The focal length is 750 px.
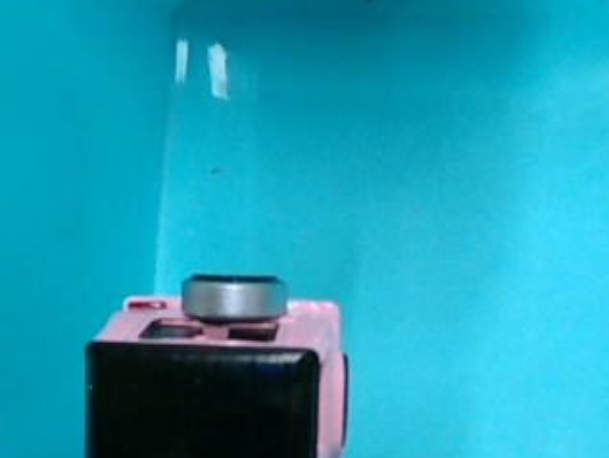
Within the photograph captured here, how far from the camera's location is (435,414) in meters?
0.225

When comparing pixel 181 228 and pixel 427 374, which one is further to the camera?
pixel 181 228

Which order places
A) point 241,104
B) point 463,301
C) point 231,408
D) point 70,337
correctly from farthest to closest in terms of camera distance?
point 241,104 > point 463,301 > point 70,337 > point 231,408

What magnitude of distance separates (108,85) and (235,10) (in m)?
0.053

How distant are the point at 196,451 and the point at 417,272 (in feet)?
0.395

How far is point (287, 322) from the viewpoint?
0.135 m

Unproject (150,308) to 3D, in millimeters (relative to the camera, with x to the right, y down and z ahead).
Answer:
(-30, 16, 144)

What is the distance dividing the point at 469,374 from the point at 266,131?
3.86 inches

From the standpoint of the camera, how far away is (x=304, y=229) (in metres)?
0.237

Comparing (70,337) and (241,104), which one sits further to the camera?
(241,104)

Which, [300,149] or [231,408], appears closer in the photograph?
[231,408]

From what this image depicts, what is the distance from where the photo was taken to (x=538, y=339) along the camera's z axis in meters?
0.217

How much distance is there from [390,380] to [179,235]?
0.084 m

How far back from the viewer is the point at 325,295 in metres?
0.235

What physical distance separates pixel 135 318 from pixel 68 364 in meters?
0.076

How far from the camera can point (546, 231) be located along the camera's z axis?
0.217m

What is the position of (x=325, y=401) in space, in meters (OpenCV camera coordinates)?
(0.004, 0.031, 0.132)

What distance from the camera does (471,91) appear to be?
22.5 centimetres

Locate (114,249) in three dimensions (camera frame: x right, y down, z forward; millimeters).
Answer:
(-58, 6, 223)

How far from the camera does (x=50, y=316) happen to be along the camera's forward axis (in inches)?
7.56

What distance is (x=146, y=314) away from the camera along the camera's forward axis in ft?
0.452

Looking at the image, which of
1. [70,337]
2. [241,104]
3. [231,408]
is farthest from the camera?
[241,104]
